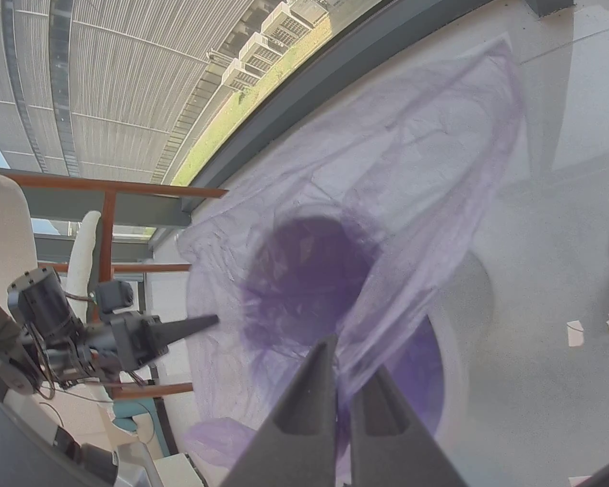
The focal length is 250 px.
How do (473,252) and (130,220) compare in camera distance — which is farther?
(130,220)

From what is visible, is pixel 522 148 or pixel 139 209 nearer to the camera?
pixel 522 148

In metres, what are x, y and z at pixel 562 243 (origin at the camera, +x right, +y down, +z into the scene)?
(0.294, 0.010, 0.195)

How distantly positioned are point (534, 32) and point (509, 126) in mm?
157

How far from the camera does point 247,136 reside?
0.658m

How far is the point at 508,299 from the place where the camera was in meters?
0.250

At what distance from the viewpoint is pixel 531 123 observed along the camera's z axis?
0.205 meters

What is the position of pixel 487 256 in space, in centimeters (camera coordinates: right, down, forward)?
(23.2, 2.3, 26.8)

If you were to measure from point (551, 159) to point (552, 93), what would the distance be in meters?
0.088

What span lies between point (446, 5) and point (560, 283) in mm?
428

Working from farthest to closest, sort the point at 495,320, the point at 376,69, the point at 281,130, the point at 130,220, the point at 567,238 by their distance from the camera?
the point at 130,220 → the point at 281,130 → the point at 376,69 → the point at 495,320 → the point at 567,238

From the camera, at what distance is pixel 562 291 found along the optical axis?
0.197 m

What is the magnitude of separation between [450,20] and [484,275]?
0.402 m

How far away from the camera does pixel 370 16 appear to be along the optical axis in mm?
332

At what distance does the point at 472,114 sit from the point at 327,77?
11.92 inches

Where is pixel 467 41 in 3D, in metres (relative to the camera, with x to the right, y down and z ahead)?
(0.237, -0.302, 0.247)

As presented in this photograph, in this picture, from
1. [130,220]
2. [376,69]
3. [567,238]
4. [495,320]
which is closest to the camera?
[567,238]

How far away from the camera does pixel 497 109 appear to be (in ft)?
0.709

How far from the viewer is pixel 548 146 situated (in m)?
0.194

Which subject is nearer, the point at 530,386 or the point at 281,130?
the point at 530,386

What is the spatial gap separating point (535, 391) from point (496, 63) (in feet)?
1.489

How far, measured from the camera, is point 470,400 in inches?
11.15

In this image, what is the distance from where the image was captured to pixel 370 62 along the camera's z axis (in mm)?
371
